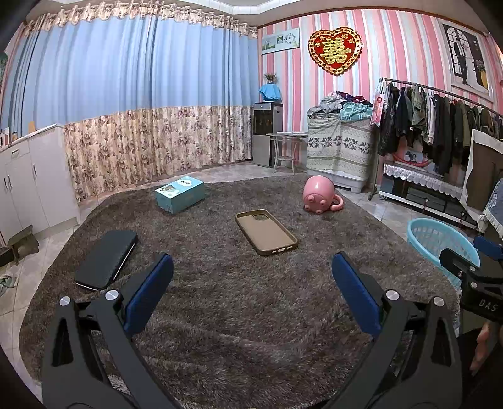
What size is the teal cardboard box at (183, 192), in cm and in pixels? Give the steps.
True size ≈ 13.0 cm
Opposite edges: (157, 205), (204, 183)
Size in pixels = sqrt((204 - 157)^2 + (205 - 183)^2) = 52 px
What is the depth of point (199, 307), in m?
0.209
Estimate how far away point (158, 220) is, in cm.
40.1
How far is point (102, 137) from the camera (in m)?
1.643
